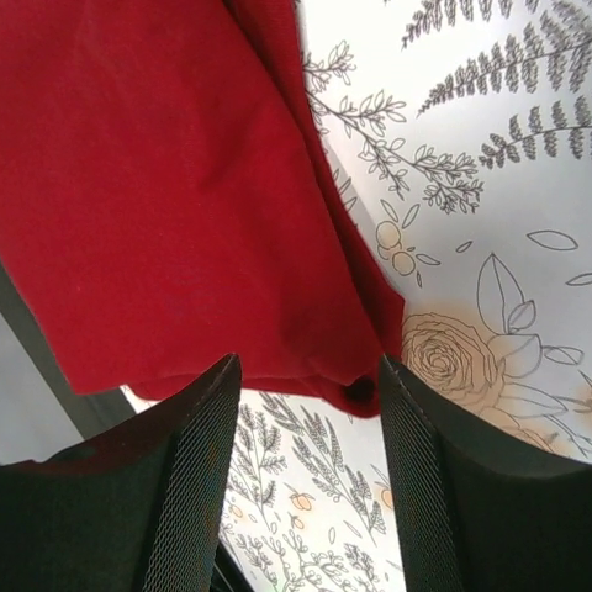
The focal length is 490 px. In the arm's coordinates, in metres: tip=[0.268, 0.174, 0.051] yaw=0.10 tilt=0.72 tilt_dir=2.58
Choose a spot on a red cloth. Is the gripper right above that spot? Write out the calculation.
Red cloth: pixel (130, 144)
Going straight down, the gripper lands at: (333, 343)
Error right in the picture ≈ -0.086 m
Error up in the picture ≈ 0.057 m
Picture right, in the arm's axes = (cos(yaw), sin(yaw)) = (cos(0.10), sin(0.10)) = (0.995, 0.100)
Picture up, in the arm's axes = (-sin(yaw), cos(yaw)) = (-0.100, 0.995)
Move = error right * picture right + error up * picture up = -0.086 * (0.995, 0.100) + 0.057 * (-0.100, 0.995) = (-0.091, 0.048) m
Goal = tip + move = (0.268, 0.174) + (-0.091, 0.048) = (0.177, 0.222) m
Length of the move = sqrt((-0.091)^2 + 0.048^2) = 0.103 m
Lined up (within 0.02 m)? 0.103 >= 0.02, so no
